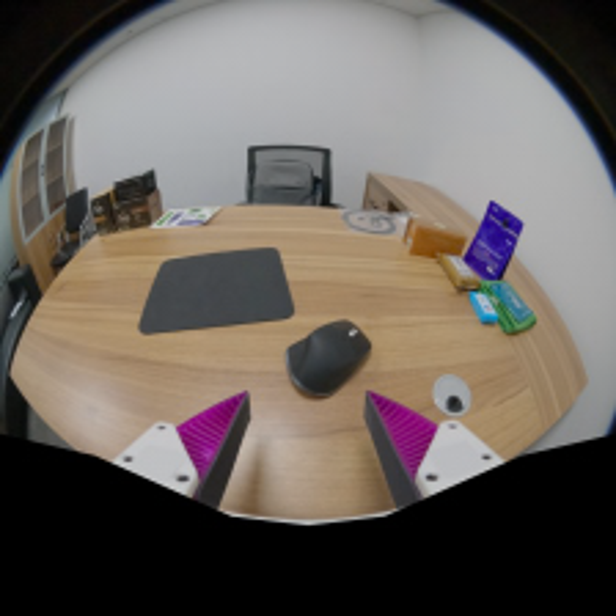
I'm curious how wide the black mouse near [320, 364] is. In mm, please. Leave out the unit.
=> 64
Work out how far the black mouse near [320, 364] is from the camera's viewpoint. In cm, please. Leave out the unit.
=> 26.4
